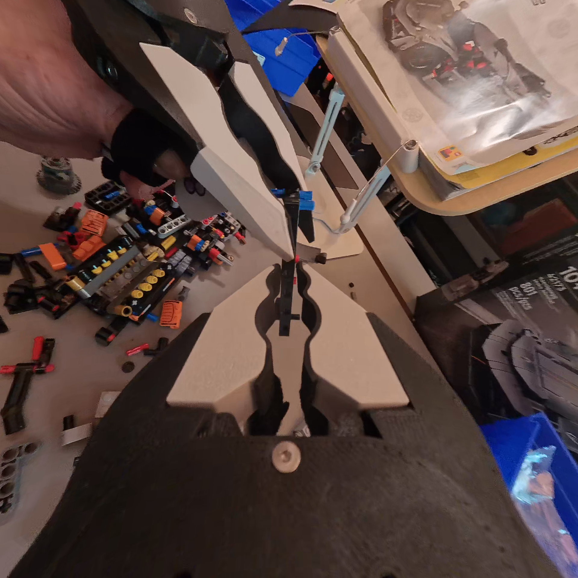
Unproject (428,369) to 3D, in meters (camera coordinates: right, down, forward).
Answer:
(0.042, 0.024, 0.073)

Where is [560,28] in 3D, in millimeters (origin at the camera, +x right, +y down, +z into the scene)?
(263, -252, 235)

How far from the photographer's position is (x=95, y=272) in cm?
17.4

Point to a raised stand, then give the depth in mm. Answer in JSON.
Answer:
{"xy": [488, 191], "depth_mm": 227}

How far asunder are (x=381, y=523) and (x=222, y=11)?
0.208m

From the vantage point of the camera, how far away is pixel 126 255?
19.1 centimetres

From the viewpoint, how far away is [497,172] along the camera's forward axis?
0.216 m

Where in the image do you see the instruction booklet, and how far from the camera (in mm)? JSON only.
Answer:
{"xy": [469, 78], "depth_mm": 242}

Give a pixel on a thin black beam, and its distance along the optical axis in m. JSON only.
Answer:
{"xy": [287, 300], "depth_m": 0.143}

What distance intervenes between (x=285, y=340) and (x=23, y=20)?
26.0cm

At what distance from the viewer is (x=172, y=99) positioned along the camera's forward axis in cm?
9.3

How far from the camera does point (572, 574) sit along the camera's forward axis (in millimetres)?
251

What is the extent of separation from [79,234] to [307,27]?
383 mm

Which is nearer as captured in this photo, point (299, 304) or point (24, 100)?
point (24, 100)

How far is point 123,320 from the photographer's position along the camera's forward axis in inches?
7.47

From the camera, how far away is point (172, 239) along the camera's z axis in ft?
0.781

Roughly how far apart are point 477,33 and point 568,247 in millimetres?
258

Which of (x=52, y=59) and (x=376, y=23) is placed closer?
(x=52, y=59)

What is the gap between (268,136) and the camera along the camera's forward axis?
0.438ft

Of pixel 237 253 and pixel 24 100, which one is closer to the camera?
pixel 24 100
